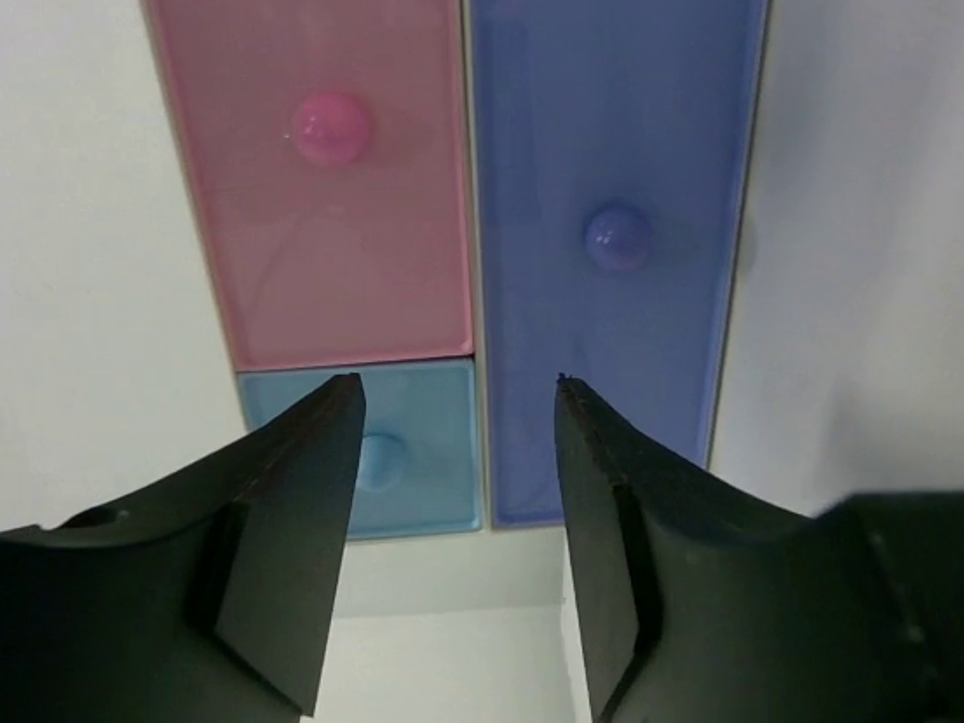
Q1. If you stood in front of the camera looking at it, would the pink drawer at (305, 0) be on your right?
A1. yes

Q2. On which side should I place a label so it stays clear of the pink drawer at (305, 0), left or right?
A2. right

